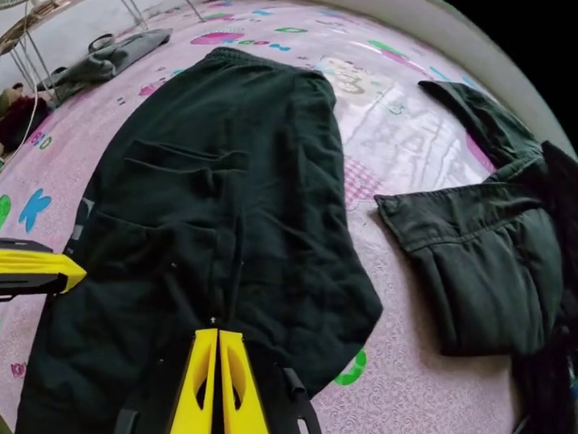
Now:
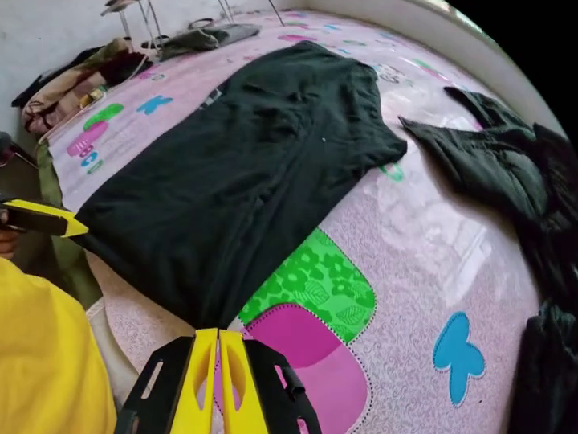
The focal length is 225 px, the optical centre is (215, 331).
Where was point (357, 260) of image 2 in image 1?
out of view
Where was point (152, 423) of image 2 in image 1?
on the gripper
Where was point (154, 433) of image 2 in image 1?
on the gripper
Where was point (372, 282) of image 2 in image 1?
out of view
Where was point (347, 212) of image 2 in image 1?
out of view
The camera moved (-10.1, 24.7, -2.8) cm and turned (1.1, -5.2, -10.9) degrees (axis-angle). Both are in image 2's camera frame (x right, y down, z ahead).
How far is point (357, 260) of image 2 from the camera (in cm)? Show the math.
Match in image 1: out of view, so can't triangulate
Depth: about 18.8 cm
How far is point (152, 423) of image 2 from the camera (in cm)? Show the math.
Match in image 1: it moves with the camera, so can't triangulate
Depth: about 7.0 cm
